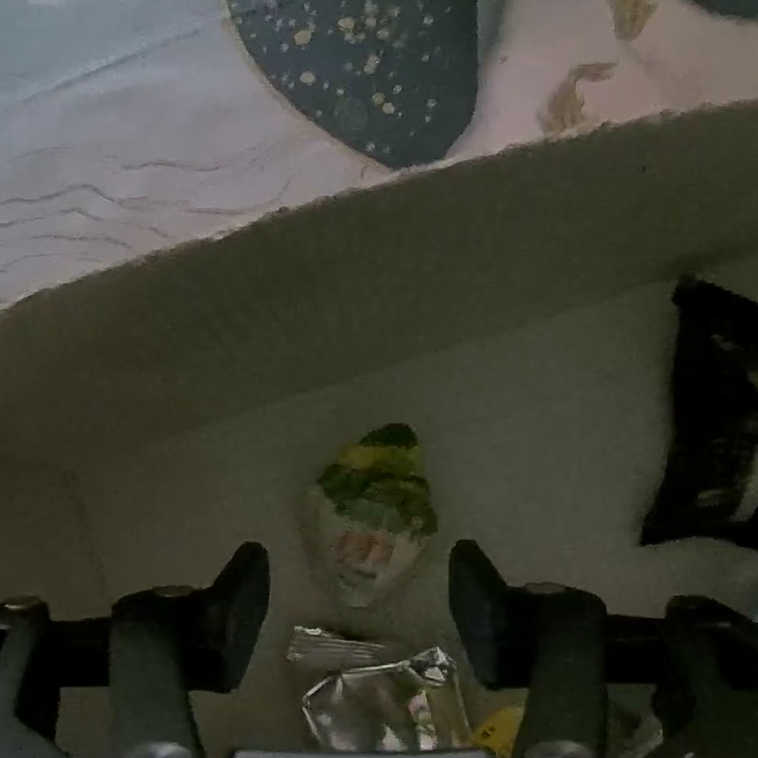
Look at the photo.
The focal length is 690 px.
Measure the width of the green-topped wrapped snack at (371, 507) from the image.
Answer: about 3.7 cm
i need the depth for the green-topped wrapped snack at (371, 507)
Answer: about 18.0 cm
